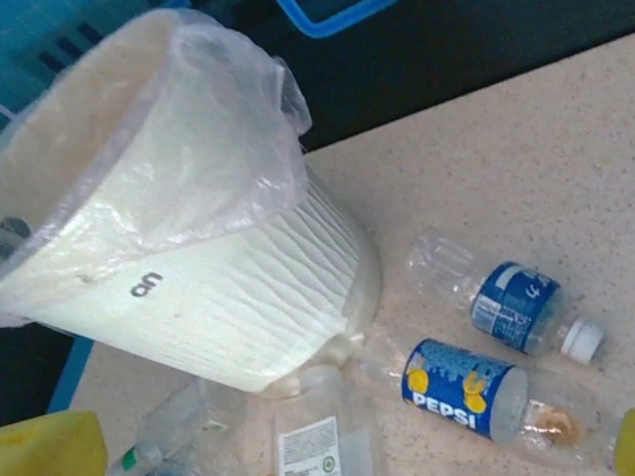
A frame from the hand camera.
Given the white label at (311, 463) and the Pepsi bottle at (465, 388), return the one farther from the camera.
The white label

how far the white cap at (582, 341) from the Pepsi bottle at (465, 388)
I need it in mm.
91 mm

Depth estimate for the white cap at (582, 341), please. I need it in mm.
357 mm

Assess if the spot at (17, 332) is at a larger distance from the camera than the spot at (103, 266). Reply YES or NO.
YES

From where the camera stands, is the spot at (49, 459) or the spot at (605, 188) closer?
The spot at (49, 459)

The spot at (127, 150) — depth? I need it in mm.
306 mm

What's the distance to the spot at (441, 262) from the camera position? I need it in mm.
415 mm

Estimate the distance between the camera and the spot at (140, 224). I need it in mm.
320 mm

